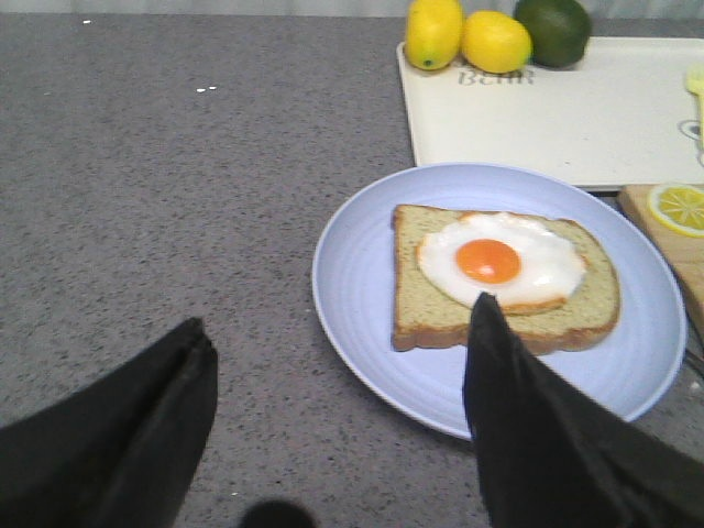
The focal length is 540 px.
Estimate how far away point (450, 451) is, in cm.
29.1
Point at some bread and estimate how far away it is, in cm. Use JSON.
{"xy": [431, 319], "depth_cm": 32.3}
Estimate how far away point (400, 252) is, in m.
0.361
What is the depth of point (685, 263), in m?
0.371
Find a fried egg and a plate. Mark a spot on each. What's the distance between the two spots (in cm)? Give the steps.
Fried egg: pixel (504, 255), depth ≈ 34.3 cm
Plate: pixel (629, 369), depth ≈ 31.9 cm
Difference across the image ≈ 9.3 cm
Depth difference = 34.3 − 31.9 = 2.4 cm
Total distance = √(difference across the image² + depth difference²) = √(9.3² + 2.4²) = 9.6 cm
